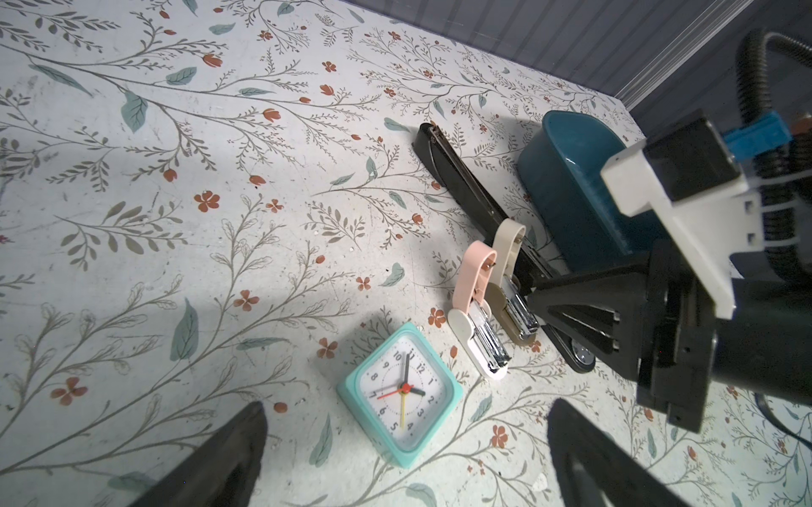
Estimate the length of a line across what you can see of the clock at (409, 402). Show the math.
True size: about 5.9 cm
Opposite edges: (367, 357), (436, 431)
Size in the image = sqrt((436 - 367)^2 + (431 - 357)^2) = 101 px
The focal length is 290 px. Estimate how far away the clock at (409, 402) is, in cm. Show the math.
Depth = focal length * true size / size in the image = 290 * 5.9 / 101 = 16.9 cm
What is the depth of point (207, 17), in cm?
29.0
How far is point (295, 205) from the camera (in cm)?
23.9
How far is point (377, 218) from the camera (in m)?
0.265
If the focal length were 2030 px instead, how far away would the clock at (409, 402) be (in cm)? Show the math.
Depth = focal length * true size / size in the image = 2030 * 5.9 / 101 = 118.6 cm
